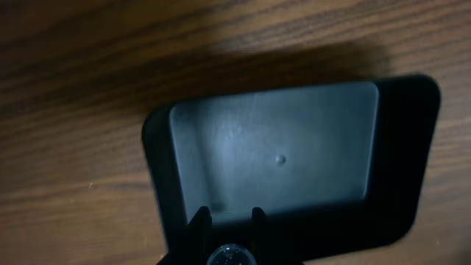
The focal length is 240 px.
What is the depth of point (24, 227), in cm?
18.1
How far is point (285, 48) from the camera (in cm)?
16.7
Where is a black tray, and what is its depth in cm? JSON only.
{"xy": [310, 153], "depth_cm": 19.3}
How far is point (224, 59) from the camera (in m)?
0.163
